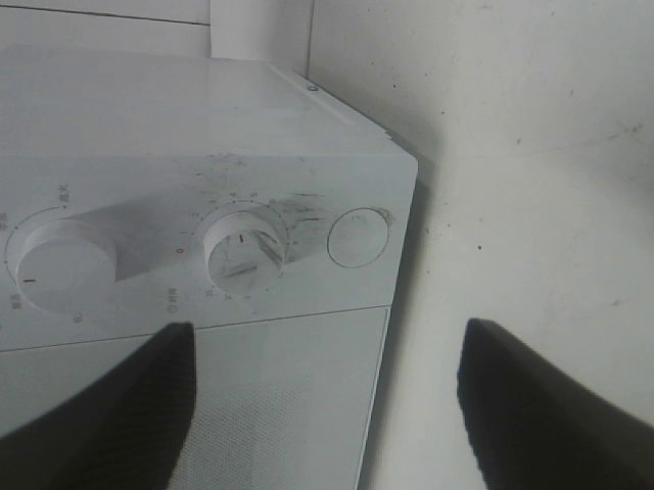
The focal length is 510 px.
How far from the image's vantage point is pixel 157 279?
0.244m

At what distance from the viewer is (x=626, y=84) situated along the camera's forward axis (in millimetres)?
169

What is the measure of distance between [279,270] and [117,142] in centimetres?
9.3

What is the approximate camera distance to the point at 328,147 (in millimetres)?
261

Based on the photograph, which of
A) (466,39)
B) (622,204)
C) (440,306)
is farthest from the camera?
(440,306)

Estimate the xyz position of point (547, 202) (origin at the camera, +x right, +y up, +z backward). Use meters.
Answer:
(0.087, 0.009, -0.203)

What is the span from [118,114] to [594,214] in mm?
227

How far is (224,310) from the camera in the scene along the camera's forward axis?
26.4 centimetres

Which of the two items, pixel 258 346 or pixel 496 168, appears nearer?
pixel 496 168

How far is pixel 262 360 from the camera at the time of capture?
0.287 m

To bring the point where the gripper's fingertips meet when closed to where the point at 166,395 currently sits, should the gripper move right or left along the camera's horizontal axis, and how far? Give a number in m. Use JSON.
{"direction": "left", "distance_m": 0.031}

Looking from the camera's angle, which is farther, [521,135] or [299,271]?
[299,271]

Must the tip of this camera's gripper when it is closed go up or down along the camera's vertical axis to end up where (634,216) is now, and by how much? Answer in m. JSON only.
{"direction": "up", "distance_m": 0.034}

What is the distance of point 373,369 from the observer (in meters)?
0.318

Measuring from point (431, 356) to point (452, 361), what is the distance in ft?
0.069

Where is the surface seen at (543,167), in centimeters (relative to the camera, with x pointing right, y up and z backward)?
(8.6, 2.3, -20.5)

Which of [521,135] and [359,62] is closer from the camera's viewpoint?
[521,135]

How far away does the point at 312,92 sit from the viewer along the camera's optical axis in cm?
39.3

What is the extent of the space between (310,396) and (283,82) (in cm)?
25.0

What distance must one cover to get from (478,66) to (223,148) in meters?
0.126

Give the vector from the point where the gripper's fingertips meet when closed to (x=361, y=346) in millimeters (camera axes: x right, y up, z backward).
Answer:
(20, -42, -187)

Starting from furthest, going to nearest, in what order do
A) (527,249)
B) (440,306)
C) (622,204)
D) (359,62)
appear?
(359,62)
(440,306)
(527,249)
(622,204)

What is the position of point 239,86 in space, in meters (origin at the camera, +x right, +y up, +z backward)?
(-0.066, 0.105, -0.385)

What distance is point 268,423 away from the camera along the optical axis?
0.308 metres

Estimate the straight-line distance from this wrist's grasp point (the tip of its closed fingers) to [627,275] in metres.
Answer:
0.112

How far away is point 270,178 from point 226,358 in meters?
0.106

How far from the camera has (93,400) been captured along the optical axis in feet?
0.268
